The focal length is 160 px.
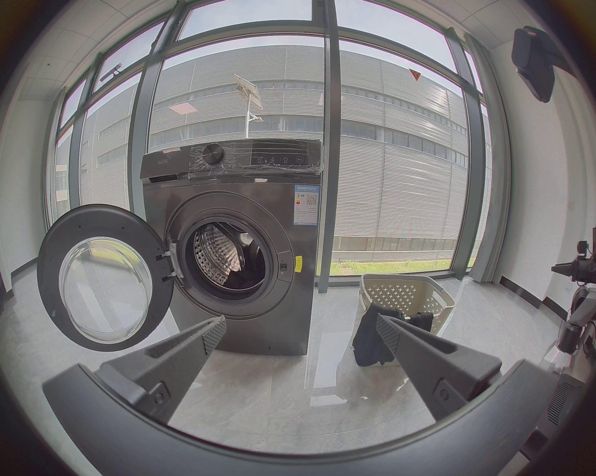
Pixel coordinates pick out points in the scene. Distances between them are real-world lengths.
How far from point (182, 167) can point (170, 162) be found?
2.15 inches

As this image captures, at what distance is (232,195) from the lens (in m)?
0.43

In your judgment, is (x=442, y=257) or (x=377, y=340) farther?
(x=442, y=257)

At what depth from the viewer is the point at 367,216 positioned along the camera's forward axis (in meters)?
1.13

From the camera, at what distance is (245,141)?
0.39 m

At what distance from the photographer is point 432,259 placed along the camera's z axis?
1289mm

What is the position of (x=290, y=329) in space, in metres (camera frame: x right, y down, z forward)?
(-0.026, 0.354, 0.569)

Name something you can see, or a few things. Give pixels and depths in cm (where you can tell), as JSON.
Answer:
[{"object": "basket", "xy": [407, 294], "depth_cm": 68.6}, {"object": "clothes", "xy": [373, 328]}, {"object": "washing machine", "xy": [243, 248]}]

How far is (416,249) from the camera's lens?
1.25 metres

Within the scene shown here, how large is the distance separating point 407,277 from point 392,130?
1.02 metres

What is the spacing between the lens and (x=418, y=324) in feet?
1.42

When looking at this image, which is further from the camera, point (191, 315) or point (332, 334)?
point (332, 334)

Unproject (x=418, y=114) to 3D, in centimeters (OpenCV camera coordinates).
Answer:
(95.3, -97.3, 88.1)

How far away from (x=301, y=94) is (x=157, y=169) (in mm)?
1018

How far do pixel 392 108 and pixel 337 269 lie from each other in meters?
1.31

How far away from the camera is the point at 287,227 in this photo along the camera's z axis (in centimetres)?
45.7

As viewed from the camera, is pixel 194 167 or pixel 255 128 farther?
pixel 255 128

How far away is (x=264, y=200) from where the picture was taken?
433mm
